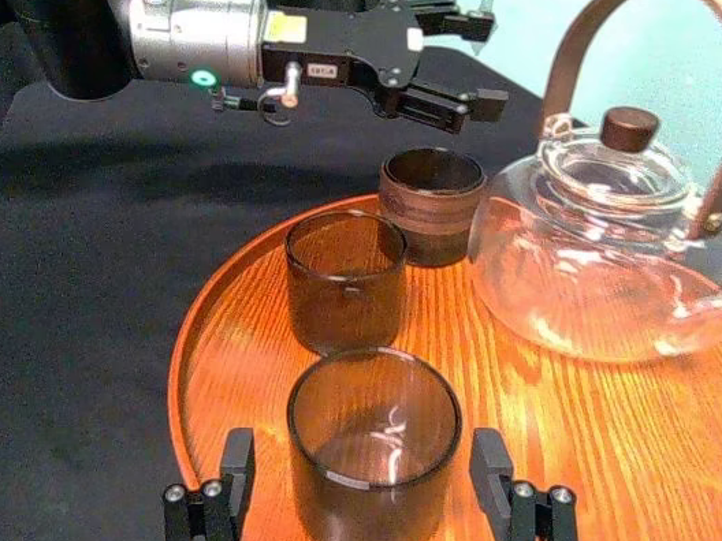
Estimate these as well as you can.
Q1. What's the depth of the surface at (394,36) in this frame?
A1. About 33.6 centimetres.

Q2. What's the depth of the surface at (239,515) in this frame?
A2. About 15.2 centimetres.

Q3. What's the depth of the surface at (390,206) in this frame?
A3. About 35.5 centimetres.

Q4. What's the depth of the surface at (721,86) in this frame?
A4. About 45.3 centimetres.

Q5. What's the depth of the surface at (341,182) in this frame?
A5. About 47.5 centimetres.

